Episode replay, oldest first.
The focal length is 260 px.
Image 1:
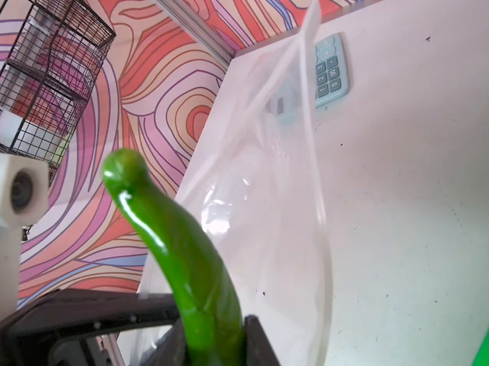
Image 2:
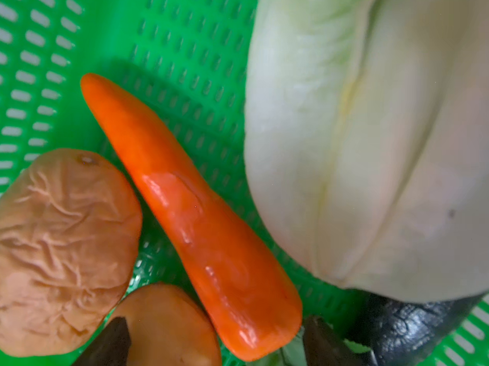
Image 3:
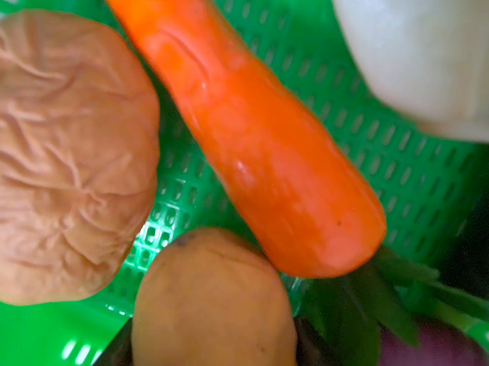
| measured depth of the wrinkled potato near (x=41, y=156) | 53 millimetres |
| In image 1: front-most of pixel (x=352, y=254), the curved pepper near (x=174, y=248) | the curved pepper near (x=174, y=248) |
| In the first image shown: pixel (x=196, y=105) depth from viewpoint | 697 millimetres |
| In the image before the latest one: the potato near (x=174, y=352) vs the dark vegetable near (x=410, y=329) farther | the dark vegetable |
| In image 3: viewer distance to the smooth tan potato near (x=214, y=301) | 68 millimetres |
